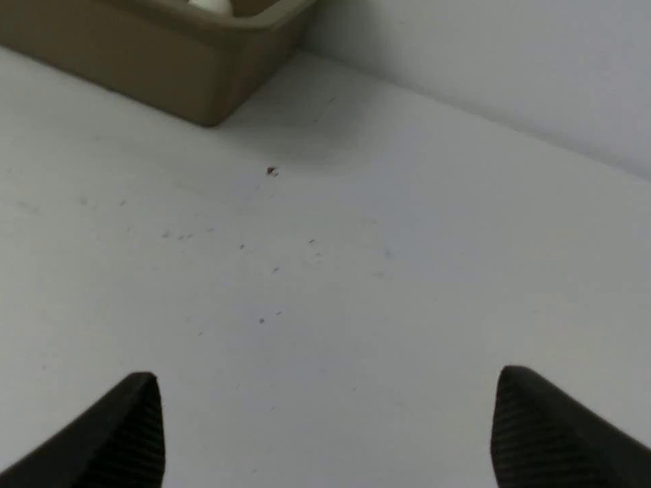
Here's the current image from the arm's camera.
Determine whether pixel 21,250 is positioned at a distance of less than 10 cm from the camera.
No.
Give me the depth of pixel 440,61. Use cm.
56.9 cm.
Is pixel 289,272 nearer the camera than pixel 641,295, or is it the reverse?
Pixel 289,272.
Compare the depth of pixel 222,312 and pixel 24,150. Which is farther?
Pixel 24,150.
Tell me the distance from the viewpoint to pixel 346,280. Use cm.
36.3 cm.
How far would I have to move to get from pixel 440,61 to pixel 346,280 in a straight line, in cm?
29.4 cm.
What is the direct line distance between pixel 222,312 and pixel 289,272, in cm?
5.2 cm.
